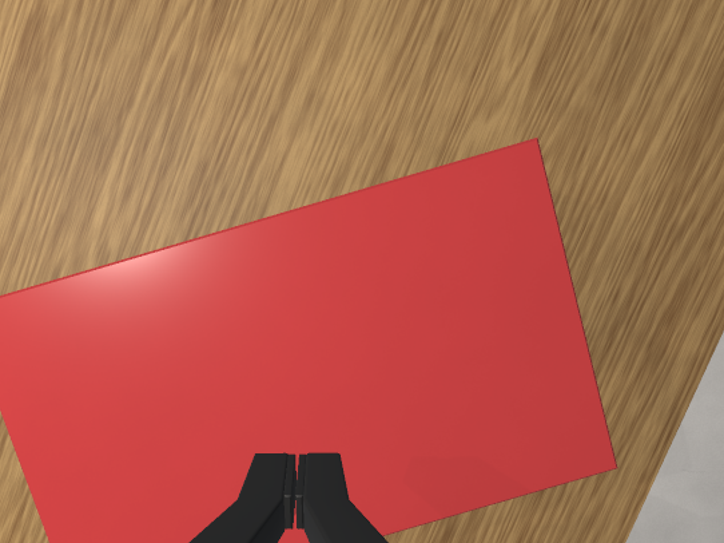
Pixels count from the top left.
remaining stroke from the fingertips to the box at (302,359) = 4.9 cm
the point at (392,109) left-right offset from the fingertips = right by 3.4 cm
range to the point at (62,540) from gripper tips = 10.4 cm
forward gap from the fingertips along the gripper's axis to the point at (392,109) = 14.5 cm
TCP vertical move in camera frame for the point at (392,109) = up
